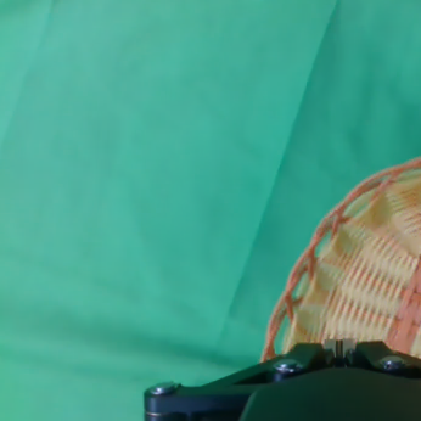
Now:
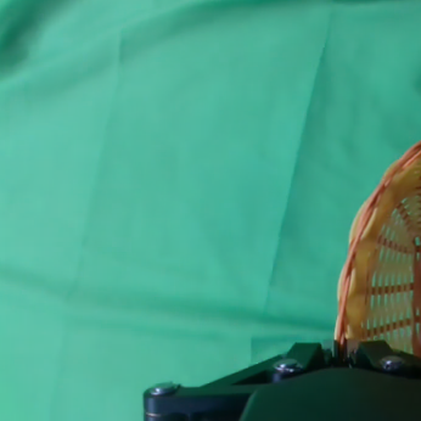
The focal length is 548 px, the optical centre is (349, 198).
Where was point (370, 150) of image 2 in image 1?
[382, 149]
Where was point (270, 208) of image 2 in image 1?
[242, 213]
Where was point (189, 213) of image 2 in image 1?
[127, 209]
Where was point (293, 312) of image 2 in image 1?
[260, 353]
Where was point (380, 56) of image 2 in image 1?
[406, 30]
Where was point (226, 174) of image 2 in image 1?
[186, 162]
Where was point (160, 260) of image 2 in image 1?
[79, 270]
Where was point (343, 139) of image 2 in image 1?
[348, 131]
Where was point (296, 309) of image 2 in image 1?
[264, 350]
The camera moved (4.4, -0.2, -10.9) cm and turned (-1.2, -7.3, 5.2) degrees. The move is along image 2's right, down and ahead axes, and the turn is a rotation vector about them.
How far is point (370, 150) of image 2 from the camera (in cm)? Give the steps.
Same point in image 1: (382, 149)
Lens distortion: small
Corrected for the turn = (382, 149) rotated by (1.2, 7.3, -5.2) degrees = (448, 131)
Disparity in x = 448 - 370 = 78 px
Pixels from centre = 448 - 349 = 99 px
Depth = (focal length * move right - pixels from centre * move ahead) / disparity = (548 * 4.4 - 99 * (-10.9)) / 78 = (2411.2 - (-1079.1)) / 78 = 3490.3 / 78 = 44.7 cm
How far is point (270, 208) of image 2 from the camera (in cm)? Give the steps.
Same point in image 1: (242, 213)
Lens distortion: small
Corrected for the turn = (242, 213) rotated by (1.2, 7.3, -5.2) degrees = (314, 208)
Disparity in x = 314 - 270 = 44 px
Pixels from centre = 314 - 349 = -35 px
Depth = (focal length * move right - pixels from centre * move ahead) / disparity = (548 * 4.4 - (-35) * (-10.9)) / 44 = (2411.2 - 381.5) / 44 = 2029.7 / 44 = 46.1 cm
